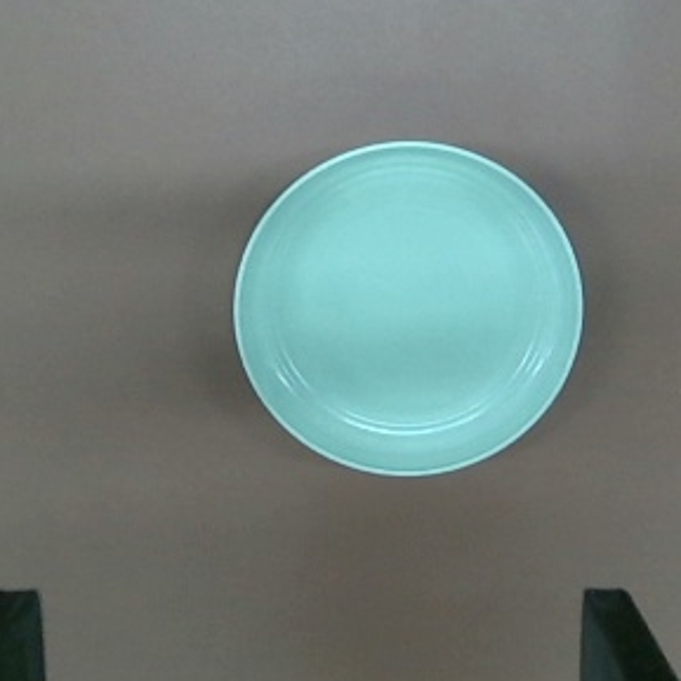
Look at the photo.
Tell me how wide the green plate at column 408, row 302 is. It's about 19.8 centimetres across.
